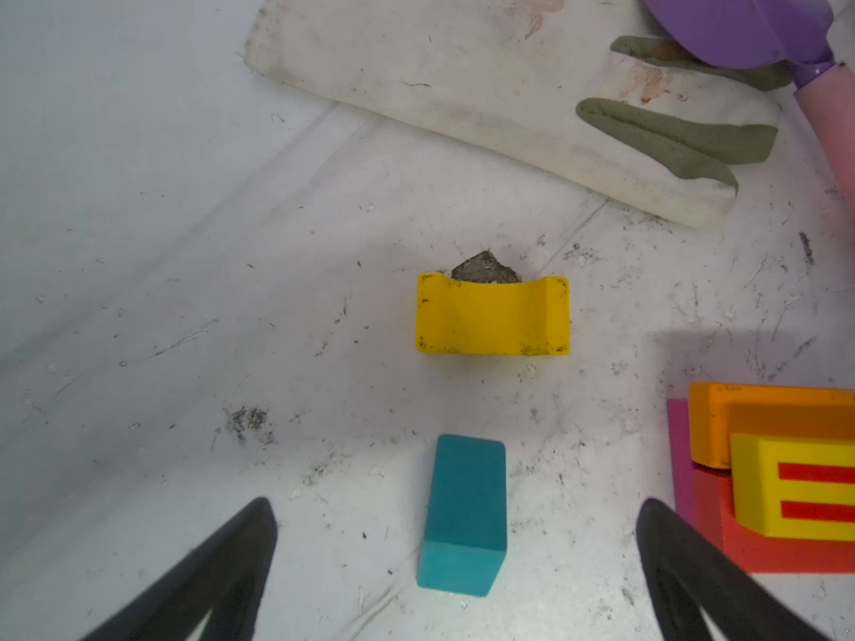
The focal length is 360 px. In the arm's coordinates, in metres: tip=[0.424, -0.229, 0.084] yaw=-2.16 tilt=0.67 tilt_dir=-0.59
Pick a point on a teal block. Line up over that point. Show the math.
Teal block: at (466, 517)
Going straight down, the gripper lands at: (456, 482)
Gap right in the picture ≈ 0.004 m
Gap up in the picture ≈ -0.009 m
Picture right, in the arm's axes = (cos(yaw), sin(yaw)) = (cos(-2.16), sin(-2.16)) = (-0.556, -0.831)
Picture up, in the arm's axes = (-sin(yaw), cos(yaw)) = (0.831, -0.556)
Move = gap right × picture right + gap up × picture up = 0.004 × (-0.556, -0.831) + (-0.009) × (0.831, -0.556) = (-0.010, 0.002) m
Goal = tip + move = (0.424, -0.229) + (-0.010, 0.002) = (0.414, -0.227) m
Length of the move = √((-0.010)² + 0.002²) = 0.010 m
Lined up before moving (within 0.02 m)? 0.010 < 0.02, so yes
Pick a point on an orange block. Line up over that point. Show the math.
Orange block: at (766, 410)
Going straight down, the gripper lands at: (456, 482)
Gap right in the picture ≈ 0.114 m
Gap up in the picture ≈ 0.026 m
Picture right, in the arm's axes = (cos(yaw), sin(yaw)) = (cos(-2.16), sin(-2.16)) = (-0.556, -0.831)
Picture up, in the arm's axes = (-sin(yaw), cos(yaw)) = (0.831, -0.556)
Move = gap right × picture right + gap up × picture up = 0.114 × (-0.556, -0.831) + 0.026 × (0.831, -0.556) = (-0.042, -0.109) m
Goal = tip + move = (0.424, -0.229) + (-0.042, -0.109) = (0.382, -0.338) m
Length of the move = √((-0.042)² + (-0.109)²) = 0.117 m
Lined up before moving (within 0.02 m)? 0.117 ≥ 0.02, so no
